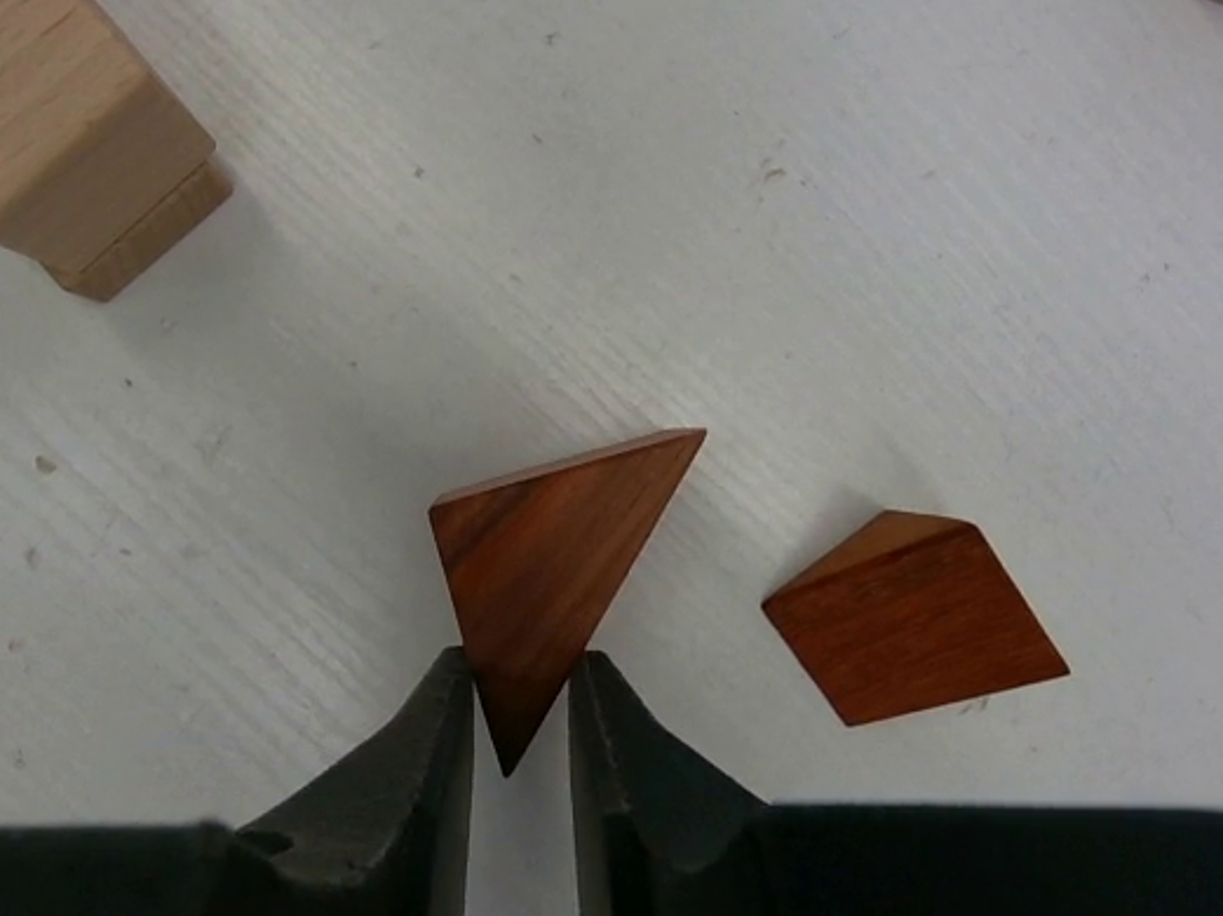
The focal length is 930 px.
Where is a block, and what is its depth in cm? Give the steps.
Location: (909, 618)
Edge pixels: (850, 539), (958, 701)
Span in the image = sqrt((958 - 850)^2 + (701 - 539)^2) = 195 px
Physical span: about 3.1 cm
Distance from the camera = focal length * physical span / span in the image = 930 * 3.1 / 195 = 14.8 cm
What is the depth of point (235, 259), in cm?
15.2
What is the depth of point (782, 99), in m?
0.153
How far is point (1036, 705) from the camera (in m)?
0.167
